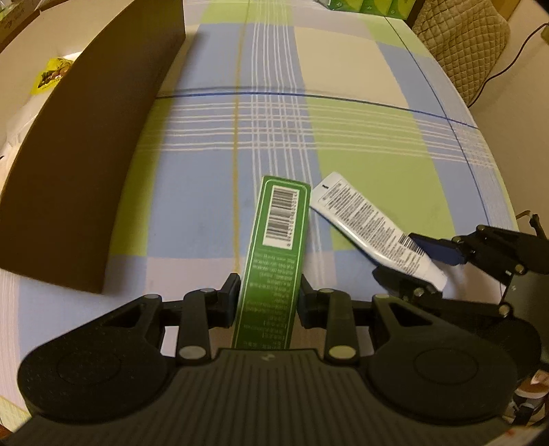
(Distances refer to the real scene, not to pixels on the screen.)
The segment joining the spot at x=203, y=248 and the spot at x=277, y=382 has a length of 15 centimeters.
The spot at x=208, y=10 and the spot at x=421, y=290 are 48 centimeters apart.
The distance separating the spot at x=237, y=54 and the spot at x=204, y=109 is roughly 11 centimeters.
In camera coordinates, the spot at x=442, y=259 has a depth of 17 centimeters.
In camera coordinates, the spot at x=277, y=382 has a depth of 5 centimeters.
